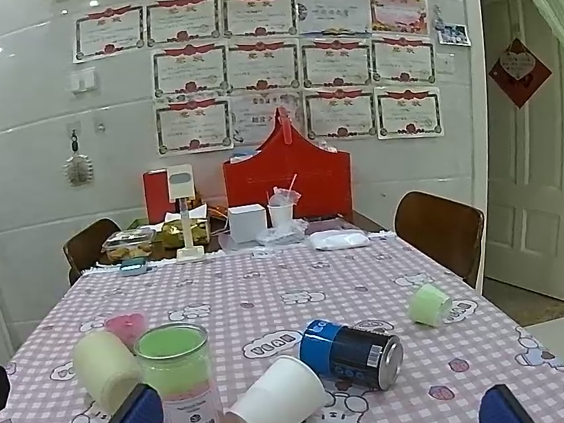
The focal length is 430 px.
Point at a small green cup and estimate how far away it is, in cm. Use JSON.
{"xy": [430, 304], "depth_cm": 60.5}
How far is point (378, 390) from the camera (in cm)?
48.5
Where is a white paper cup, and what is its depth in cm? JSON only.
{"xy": [288, 391], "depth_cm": 40.5}
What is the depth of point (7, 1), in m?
1.060
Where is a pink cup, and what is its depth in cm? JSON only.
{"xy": [127, 329], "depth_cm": 53.2}
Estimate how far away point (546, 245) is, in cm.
232.0
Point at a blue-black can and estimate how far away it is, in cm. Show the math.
Location: (338, 351)
Edge pixels: (300, 343), (400, 365)
Span in the image = √((400 - 300)² + (365 - 343)²) = 102 px
Actual span ≈ 12.0 cm
Distance from the camera = focal length · actual span / span in the image = 430 · 12.0 / 102 = 50.6 cm
